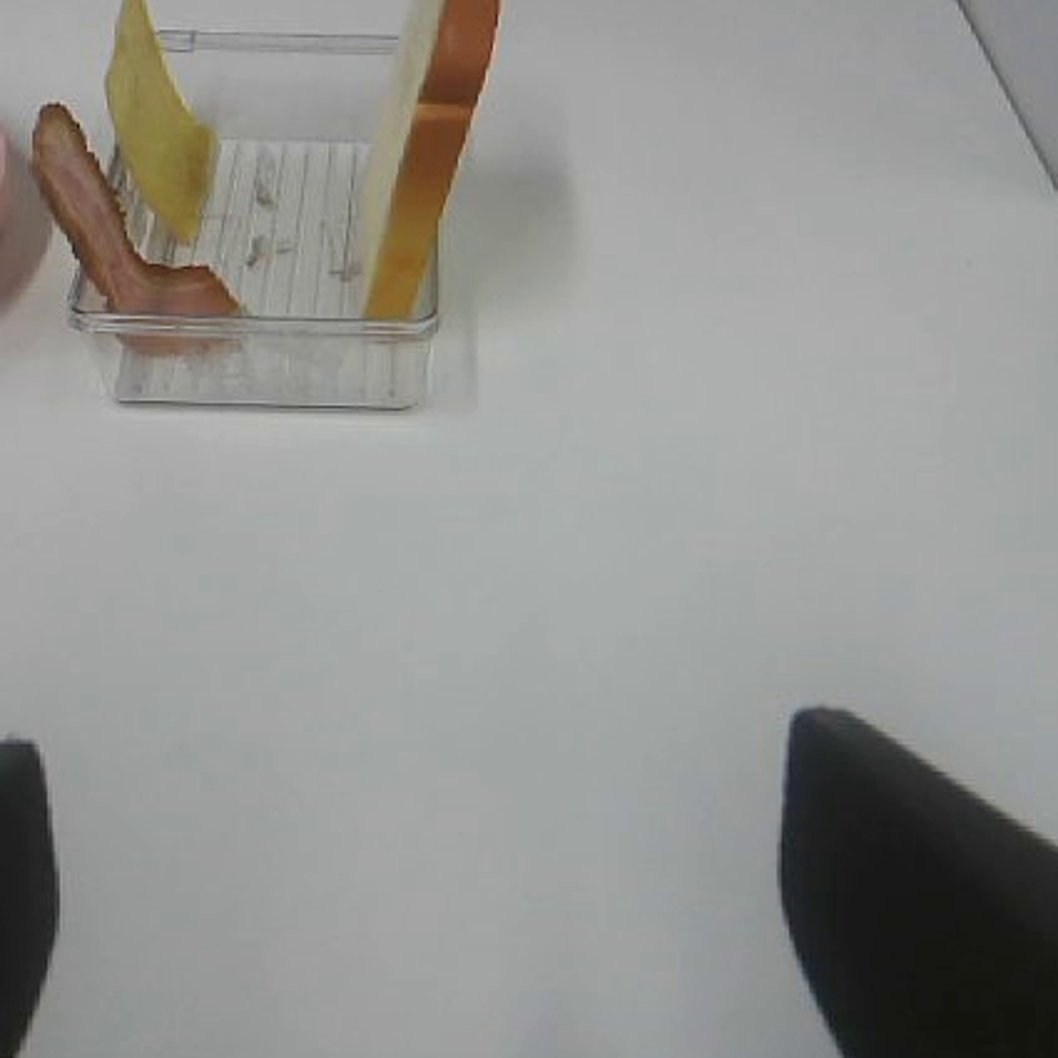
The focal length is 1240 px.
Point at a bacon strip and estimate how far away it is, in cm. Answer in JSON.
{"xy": [140, 285], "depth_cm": 45.7}
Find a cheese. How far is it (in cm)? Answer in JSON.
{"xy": [168, 148], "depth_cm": 53.4}
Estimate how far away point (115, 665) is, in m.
0.402
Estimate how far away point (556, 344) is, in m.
0.498
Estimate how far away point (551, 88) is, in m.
0.611
